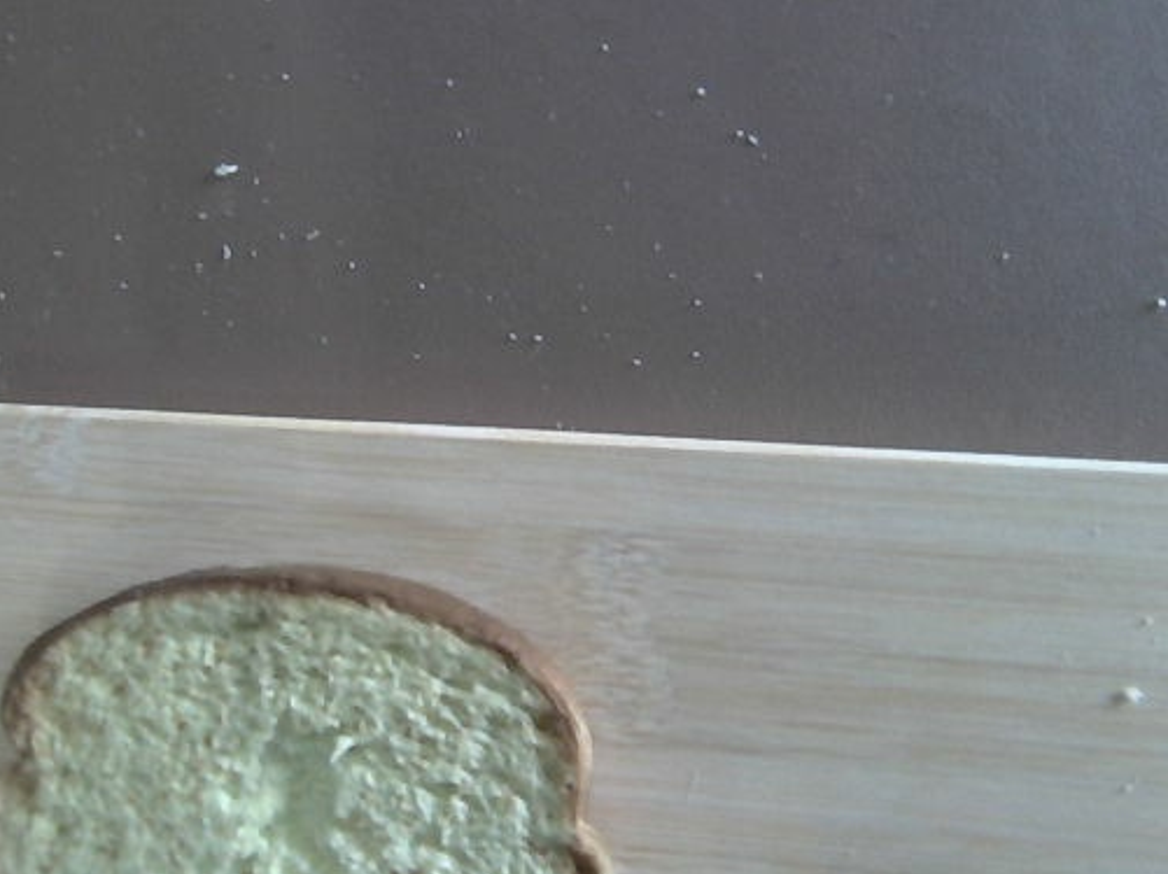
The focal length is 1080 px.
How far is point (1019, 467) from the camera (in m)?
0.190
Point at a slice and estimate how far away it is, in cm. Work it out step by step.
Position in the image: (278, 779)
Endpoints: (8, 771), (579, 771)
Span in the image = 579 − 8 = 571 px
Actual span ≈ 10.2 cm
Depth = focal length × actual span ÷ span in the image = 1080 × 10.2 ÷ 571 = 19.3 cm
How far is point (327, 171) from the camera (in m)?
0.221
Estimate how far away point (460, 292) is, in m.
0.218
